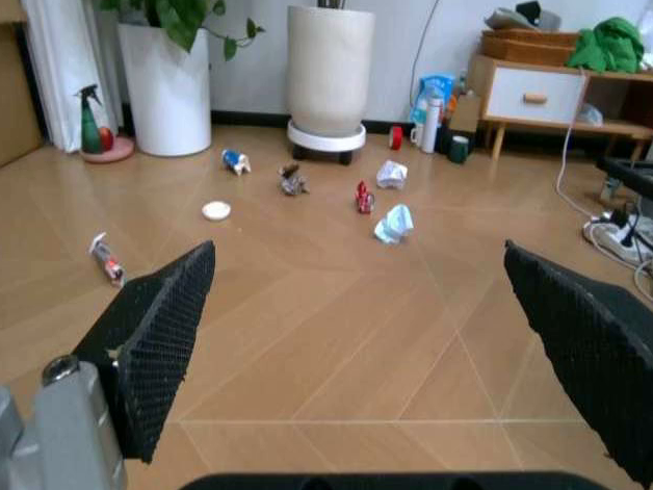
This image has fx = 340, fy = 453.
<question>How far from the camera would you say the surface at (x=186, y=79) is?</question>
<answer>1.474 meters</answer>
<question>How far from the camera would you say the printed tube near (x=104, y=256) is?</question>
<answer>0.881 meters</answer>
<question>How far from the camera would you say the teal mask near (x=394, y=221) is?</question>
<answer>1.120 meters</answer>
